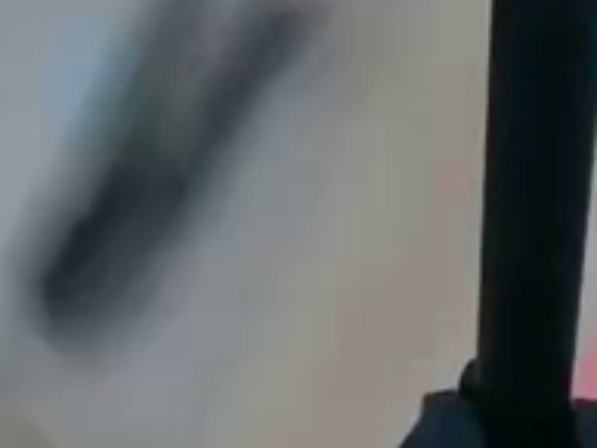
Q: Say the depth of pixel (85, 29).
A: Estimated at 37.0 centimetres.
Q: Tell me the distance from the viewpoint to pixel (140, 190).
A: Maybe 33.6 centimetres.
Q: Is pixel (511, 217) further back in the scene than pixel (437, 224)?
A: No
